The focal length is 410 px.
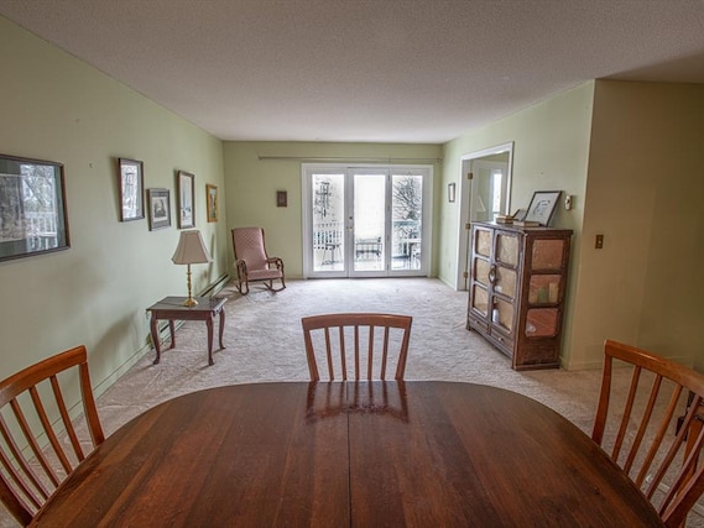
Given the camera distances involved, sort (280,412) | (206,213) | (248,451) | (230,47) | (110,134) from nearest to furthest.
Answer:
(248,451)
(280,412)
(230,47)
(110,134)
(206,213)

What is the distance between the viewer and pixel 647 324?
3420 millimetres

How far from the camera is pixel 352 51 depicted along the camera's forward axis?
8.14 feet

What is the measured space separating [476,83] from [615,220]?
5.10 ft

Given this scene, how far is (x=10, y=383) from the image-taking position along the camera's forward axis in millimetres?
1095

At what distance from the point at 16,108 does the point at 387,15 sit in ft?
6.46

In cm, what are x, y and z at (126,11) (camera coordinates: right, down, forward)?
(-110, -123, 199)

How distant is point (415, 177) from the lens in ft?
22.4

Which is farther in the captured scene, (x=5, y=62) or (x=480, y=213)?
(x=480, y=213)

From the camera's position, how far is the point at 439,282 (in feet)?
21.9

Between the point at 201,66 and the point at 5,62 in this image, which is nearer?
the point at 5,62

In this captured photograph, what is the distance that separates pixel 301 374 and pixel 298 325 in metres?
1.20

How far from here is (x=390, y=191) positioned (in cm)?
678

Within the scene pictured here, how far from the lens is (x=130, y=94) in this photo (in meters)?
3.38

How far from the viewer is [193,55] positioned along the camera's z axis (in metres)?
2.57

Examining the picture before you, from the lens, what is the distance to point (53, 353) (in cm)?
245

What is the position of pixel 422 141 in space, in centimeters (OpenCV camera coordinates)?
(113, -195, 648)

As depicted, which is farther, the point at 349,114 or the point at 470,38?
the point at 349,114

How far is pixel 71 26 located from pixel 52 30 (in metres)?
0.14

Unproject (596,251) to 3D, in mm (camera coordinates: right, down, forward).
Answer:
(1975, -100, 3264)

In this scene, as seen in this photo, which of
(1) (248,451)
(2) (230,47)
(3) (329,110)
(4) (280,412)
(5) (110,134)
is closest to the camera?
(1) (248,451)

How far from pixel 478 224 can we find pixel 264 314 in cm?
267

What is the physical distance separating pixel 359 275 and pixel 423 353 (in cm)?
338
